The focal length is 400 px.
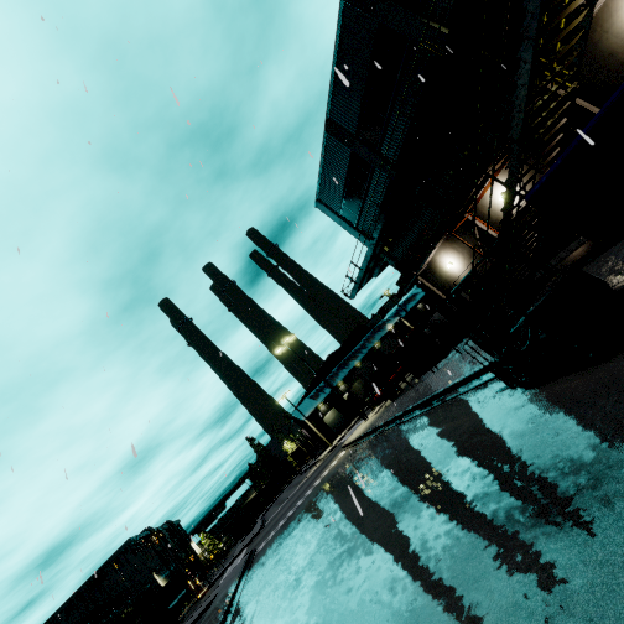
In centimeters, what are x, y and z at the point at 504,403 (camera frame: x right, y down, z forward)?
(389, 184, 848)

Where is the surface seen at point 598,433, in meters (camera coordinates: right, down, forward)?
(3.23, 1.37, 4.82)

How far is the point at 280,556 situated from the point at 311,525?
94.5 inches

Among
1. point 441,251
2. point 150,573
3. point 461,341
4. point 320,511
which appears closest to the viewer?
point 320,511

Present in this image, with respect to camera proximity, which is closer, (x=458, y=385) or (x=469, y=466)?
(x=469, y=466)

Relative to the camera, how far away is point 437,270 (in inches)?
1129

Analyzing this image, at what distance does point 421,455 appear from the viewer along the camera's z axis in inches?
431

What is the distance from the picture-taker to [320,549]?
1255 cm

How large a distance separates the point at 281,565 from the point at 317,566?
6.30 m

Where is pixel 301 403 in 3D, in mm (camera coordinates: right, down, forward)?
(-1987, 15474, 68480)

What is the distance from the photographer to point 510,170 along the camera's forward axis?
1078 cm

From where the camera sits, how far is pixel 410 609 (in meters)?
5.26

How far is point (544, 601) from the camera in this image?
3.57 m

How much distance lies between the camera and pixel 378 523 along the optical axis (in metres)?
9.43

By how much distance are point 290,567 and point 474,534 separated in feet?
36.9

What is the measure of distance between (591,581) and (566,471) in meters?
1.63

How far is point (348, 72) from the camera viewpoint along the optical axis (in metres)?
22.0

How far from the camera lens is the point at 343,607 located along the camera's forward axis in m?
7.22

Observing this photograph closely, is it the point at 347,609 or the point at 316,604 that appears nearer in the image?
the point at 347,609

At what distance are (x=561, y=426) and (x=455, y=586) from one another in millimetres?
2509

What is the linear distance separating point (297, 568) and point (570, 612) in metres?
11.7

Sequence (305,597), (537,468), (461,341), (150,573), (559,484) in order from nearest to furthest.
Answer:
(559,484) < (537,468) < (305,597) < (461,341) < (150,573)

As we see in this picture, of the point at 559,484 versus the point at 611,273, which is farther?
the point at 611,273
